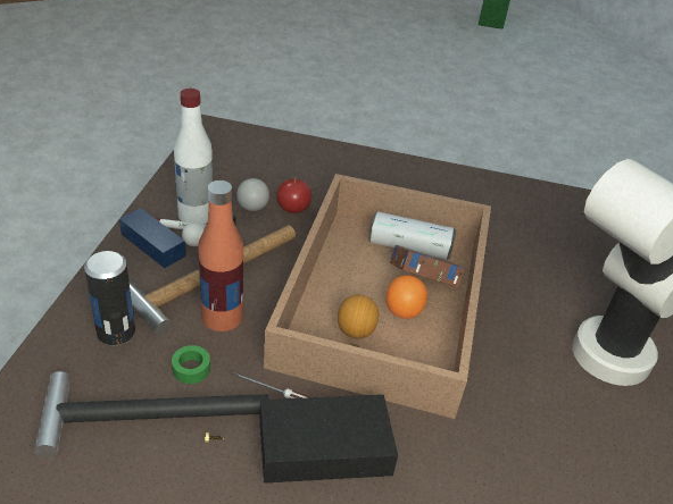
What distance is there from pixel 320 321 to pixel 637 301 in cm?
42.2

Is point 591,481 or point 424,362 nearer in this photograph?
point 591,481

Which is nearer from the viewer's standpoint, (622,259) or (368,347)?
(622,259)

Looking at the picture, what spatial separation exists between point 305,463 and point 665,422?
19.21 inches

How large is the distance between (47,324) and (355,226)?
0.52 metres

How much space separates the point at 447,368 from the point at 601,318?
0.24 m

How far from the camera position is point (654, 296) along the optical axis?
0.90 metres

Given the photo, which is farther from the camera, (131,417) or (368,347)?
(368,347)

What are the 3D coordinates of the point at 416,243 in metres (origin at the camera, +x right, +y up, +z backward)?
(0.127, 0.014, -1.143)

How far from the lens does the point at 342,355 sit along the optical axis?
2.991 ft

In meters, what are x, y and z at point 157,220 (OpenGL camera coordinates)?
(-0.288, 0.050, -1.134)

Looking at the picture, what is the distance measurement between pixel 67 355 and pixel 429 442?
1.614ft

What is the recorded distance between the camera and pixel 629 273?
35.71 inches

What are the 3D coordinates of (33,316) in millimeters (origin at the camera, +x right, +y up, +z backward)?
(-806, -171, -1855)

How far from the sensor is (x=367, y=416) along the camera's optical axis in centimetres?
87.0

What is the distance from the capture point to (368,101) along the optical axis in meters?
2.90

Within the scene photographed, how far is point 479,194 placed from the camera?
4.345 feet

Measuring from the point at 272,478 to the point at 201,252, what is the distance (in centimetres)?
29.9

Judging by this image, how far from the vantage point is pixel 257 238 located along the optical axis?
3.846 feet

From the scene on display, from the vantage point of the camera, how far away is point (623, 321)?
963 millimetres

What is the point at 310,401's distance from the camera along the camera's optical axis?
878 mm
